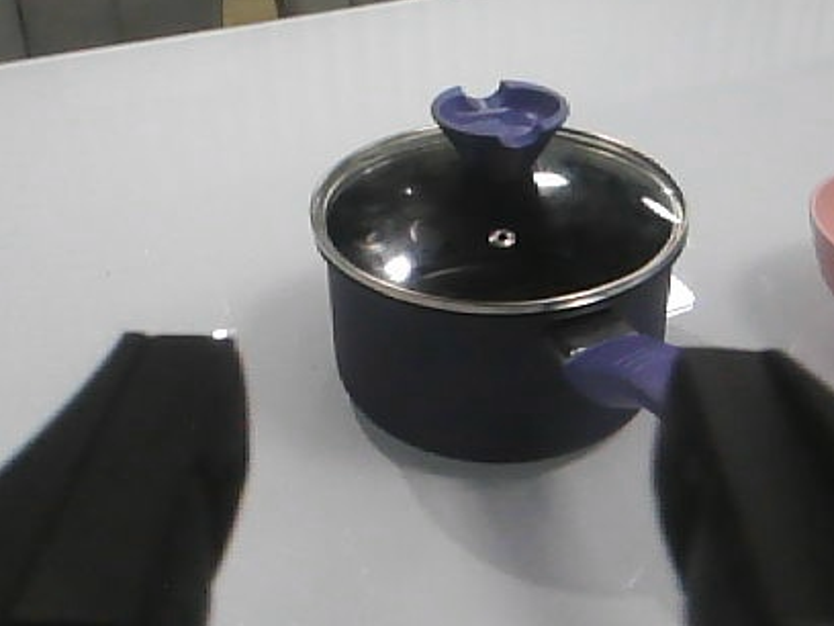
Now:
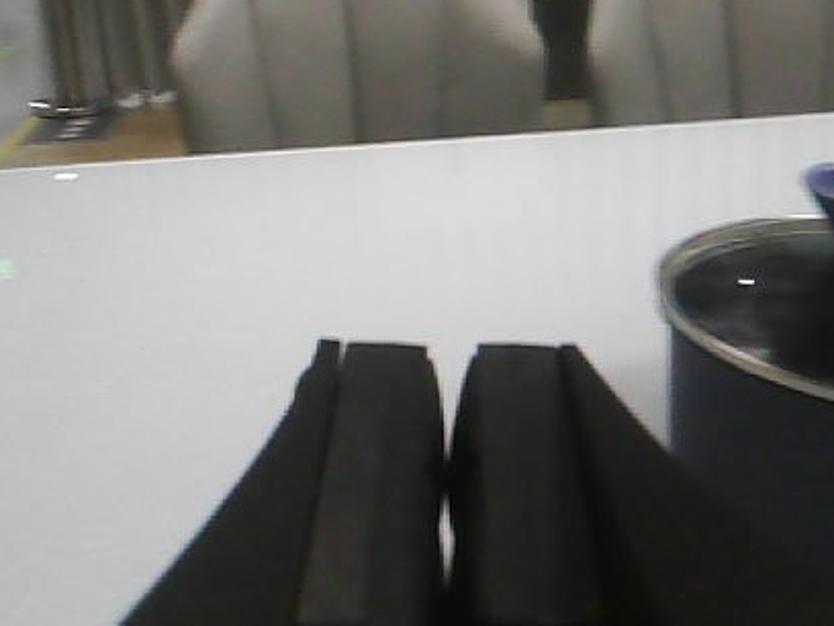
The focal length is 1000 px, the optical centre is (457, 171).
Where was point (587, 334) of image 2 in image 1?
[268, 246]
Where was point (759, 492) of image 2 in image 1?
[408, 387]
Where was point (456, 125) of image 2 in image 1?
[136, 13]
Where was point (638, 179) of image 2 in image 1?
[315, 73]
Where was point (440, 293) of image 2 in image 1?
[120, 223]
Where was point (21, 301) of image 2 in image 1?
out of view
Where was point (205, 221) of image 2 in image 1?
out of view
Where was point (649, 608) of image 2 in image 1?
on the gripper
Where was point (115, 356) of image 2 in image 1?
out of view
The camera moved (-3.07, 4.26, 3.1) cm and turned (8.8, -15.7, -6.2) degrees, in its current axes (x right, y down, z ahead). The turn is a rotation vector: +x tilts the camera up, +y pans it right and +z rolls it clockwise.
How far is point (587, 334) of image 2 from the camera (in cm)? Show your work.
Match in image 1: (268, 246)
Lens distortion: small
Corrected for the turn = (268, 246) rotated by (-8.8, 15.7, 6.2) degrees = (528, 396)
Disparity in y = 396 - 334 = 62 px
Pixels from centre = 396 - 171 = 225 px
Depth = (focal length * move down - pixels from centre * move ahead) / disparity = (1000 * 4.26 - 225 * 3.1) / 62 = (4260 - 697.5) / 62 = 3562.5 / 62 = 57.5 cm
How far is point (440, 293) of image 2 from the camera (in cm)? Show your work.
Match in image 1: (120, 223)
Lens distortion: small
Corrected for the turn = (120, 223) rotated by (-8.8, 15.7, 6.2) degrees = (391, 352)
Disparity in y = 352 - 293 = 59 px
Pixels from centre = 352 - 171 = 181 px
Depth = (focal length * move down - pixels from centre * move ahead) / disparity = (1000 * 4.26 - 181 * 3.1) / 59 = (4260 - 561.1) / 59 = 3698.9 / 59 = 62.7 cm
